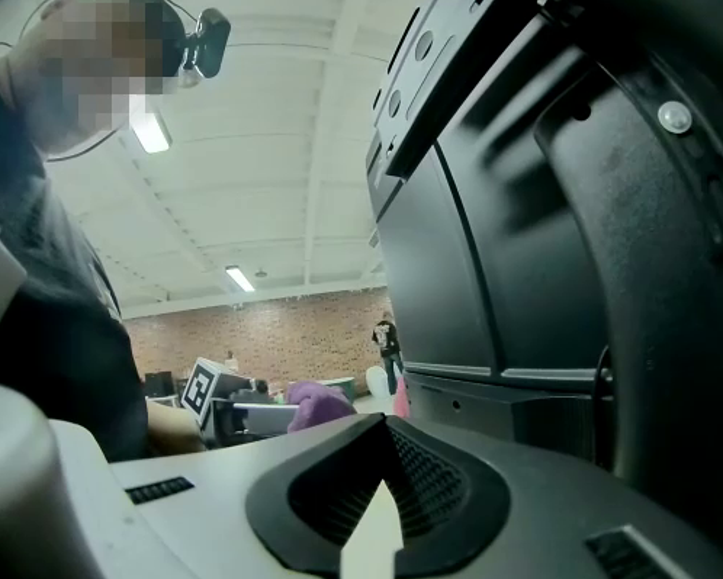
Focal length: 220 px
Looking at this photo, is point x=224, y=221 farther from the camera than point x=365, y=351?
no

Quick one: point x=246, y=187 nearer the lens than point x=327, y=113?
no

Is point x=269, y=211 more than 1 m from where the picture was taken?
yes

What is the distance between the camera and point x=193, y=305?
3.75 m

